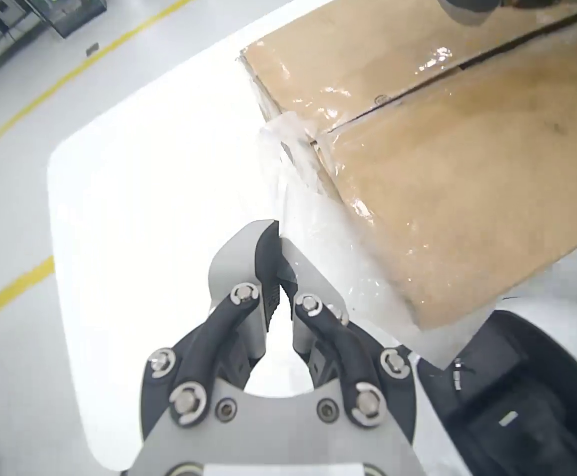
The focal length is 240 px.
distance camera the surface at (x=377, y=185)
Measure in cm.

14.4 cm

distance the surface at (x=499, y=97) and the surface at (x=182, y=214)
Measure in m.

0.366 m

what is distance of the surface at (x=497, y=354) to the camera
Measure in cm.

54.9 cm

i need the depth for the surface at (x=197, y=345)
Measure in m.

0.072 m

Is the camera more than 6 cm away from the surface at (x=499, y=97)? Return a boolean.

True

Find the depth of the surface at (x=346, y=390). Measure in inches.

2.5 in

